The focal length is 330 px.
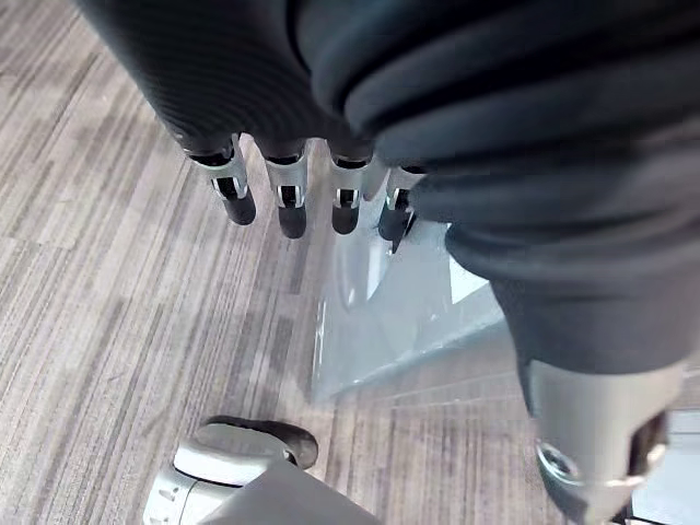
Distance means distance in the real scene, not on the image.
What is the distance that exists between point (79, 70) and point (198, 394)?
755 millimetres

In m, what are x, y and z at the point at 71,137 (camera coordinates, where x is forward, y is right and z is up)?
(0.657, -0.579, 0.271)

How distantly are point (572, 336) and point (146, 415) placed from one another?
62.5 cm

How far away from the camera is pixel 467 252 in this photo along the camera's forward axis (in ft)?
0.20

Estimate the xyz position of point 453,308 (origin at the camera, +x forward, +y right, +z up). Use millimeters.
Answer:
(109, 31, -12)

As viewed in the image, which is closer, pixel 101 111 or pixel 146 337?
pixel 146 337

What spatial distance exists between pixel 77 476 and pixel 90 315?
241 mm

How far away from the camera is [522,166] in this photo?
0.153 ft

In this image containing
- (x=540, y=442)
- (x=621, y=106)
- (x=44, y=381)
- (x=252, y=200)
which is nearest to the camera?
(x=621, y=106)

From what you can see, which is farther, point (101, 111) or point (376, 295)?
point (101, 111)

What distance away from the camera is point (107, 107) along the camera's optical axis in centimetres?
69.0

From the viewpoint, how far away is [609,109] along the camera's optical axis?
4.4cm

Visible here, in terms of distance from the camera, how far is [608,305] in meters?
0.06

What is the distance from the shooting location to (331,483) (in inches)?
20.36

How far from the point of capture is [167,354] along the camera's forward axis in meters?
0.55

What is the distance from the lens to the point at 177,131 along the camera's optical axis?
0.09m

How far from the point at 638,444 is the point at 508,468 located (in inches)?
22.87

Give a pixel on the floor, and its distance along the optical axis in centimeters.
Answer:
(98, 329), 54.4 centimeters
